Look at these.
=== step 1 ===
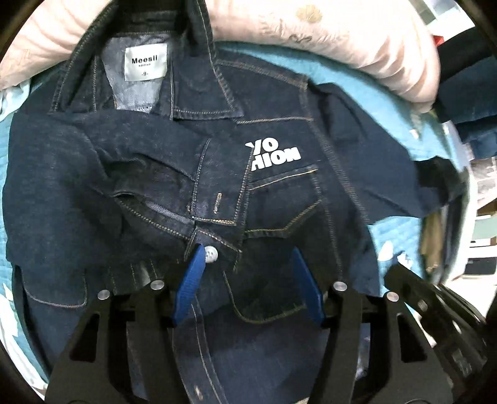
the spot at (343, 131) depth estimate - 8.9 in
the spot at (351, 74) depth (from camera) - 11.1 in
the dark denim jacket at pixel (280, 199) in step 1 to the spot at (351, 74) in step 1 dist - 13.1 in
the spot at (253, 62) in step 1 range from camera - 7.8 in
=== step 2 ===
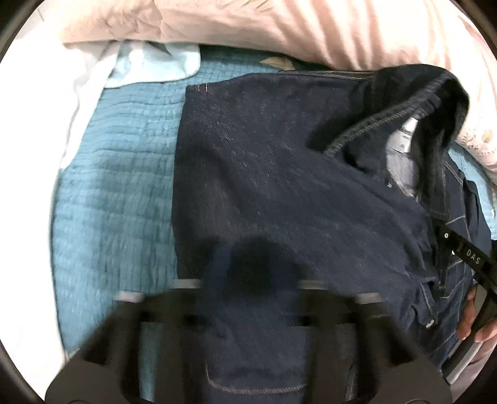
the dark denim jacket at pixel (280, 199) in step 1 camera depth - 7.6 in
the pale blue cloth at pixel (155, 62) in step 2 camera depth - 5.9 in
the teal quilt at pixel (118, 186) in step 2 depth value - 5.2 in
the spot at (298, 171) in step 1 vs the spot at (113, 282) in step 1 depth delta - 2.7 in
